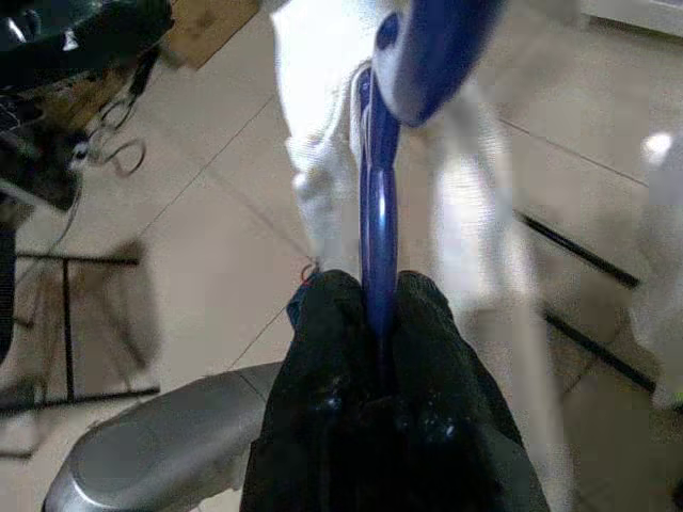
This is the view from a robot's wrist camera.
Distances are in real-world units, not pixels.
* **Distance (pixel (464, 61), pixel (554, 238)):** 0.893 meters
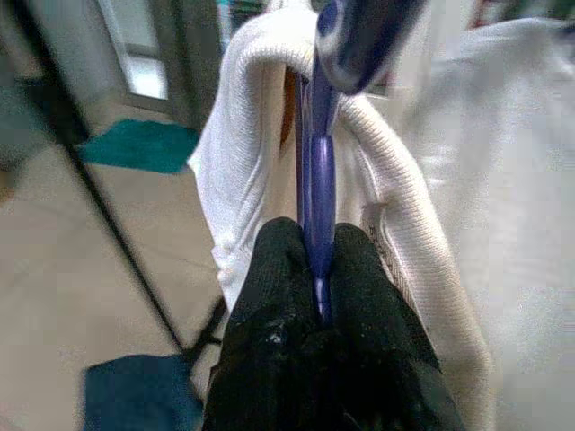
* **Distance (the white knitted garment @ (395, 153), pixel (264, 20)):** 0.047 meters
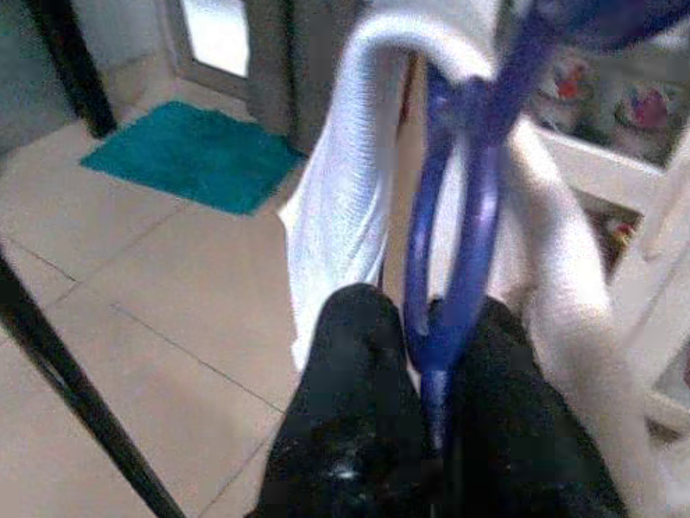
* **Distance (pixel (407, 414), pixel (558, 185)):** 0.049 meters
